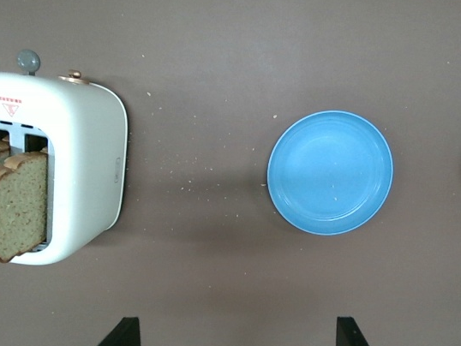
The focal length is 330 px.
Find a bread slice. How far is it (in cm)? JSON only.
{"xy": [14, 185], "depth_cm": 34.0}
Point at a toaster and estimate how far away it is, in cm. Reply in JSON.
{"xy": [68, 115], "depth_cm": 36.6}
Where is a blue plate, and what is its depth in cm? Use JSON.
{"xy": [331, 164], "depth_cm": 53.5}
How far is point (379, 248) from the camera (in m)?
0.579
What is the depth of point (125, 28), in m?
0.485
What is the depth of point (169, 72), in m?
0.502
